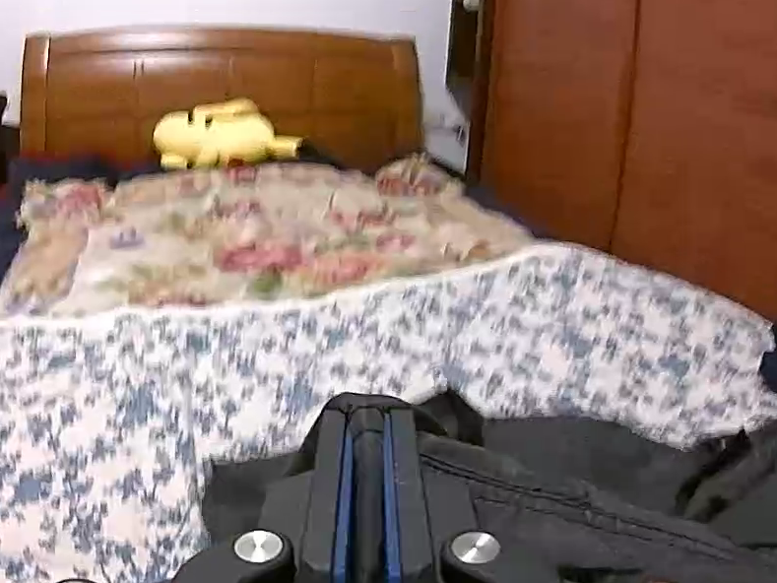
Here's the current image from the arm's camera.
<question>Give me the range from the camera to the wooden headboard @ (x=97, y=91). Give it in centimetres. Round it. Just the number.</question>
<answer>172</answer>
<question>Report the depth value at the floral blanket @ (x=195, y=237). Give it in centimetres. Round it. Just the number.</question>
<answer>132</answer>
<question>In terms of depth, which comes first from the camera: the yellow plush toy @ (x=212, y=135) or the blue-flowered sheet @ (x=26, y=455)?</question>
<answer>blue-flowered sheet</answer>
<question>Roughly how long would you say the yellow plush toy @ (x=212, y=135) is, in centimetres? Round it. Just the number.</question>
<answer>37</answer>
